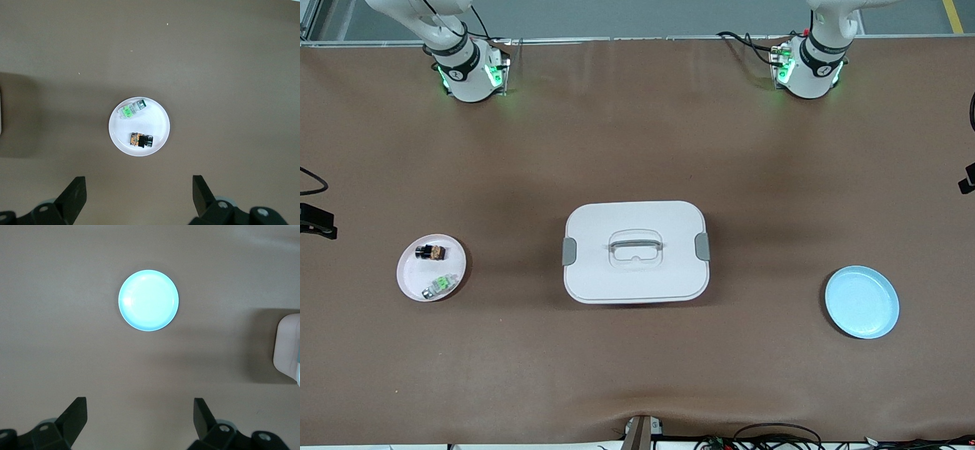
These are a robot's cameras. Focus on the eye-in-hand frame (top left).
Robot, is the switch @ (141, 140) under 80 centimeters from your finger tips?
yes
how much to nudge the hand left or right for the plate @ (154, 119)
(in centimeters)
2.6 centimeters to the right to line up with the plate @ (154, 119).
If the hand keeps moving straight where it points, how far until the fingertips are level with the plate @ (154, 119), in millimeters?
Still 399 millimeters.
